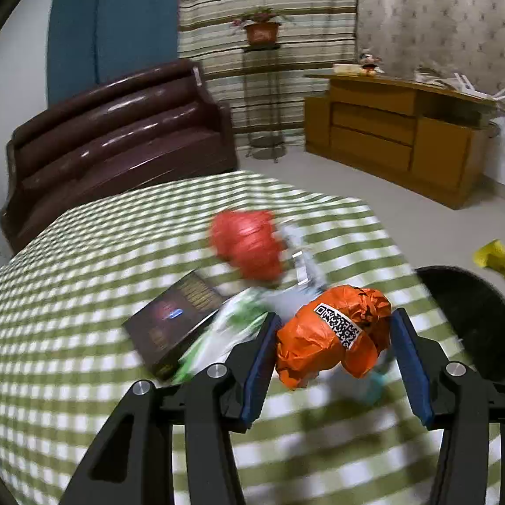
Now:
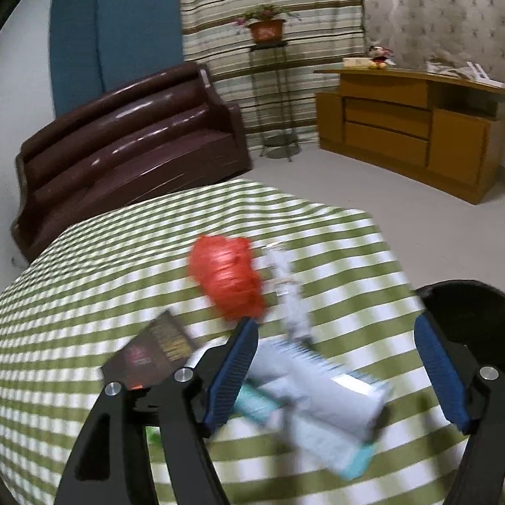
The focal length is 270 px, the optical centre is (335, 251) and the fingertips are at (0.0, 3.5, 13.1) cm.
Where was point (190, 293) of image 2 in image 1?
[209, 261]
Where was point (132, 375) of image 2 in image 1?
[160, 327]
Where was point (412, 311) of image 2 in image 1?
[408, 274]
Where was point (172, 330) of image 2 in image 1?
[200, 286]
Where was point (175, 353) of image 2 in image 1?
[204, 305]
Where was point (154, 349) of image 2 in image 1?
[183, 303]
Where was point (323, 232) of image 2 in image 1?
[327, 214]
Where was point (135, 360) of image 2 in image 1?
[163, 314]
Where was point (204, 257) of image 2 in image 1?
[227, 227]
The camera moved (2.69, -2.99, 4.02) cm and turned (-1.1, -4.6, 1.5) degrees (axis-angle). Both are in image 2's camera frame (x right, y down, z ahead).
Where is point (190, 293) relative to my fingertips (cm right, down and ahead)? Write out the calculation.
In image 1: (209, 261)
Lens distortion: too large to triangulate
Depth ≈ 21.8 cm
Right of the camera ≈ -13.2 cm
Down from the camera ≈ 3.8 cm
Offset = (right, down, depth) − fingertips = (-13.2, 3.8, 21.8) − (0.0, 3.5, 13.1) = (-13.2, 0.3, 8.7) cm
Between the fingers? no
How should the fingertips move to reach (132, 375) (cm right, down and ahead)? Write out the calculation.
In image 1: (160, 327)
Lens distortion: too large to triangulate
Depth ≈ 13.1 cm
Right of the camera ≈ -14.0 cm
Down from the camera ≈ 8.6 cm
Offset = (right, down, depth) − fingertips = (-14.0, 8.6, 13.1) − (0.0, 3.5, 13.1) = (-14.0, 5.1, 0.0) cm
Between the fingers? no
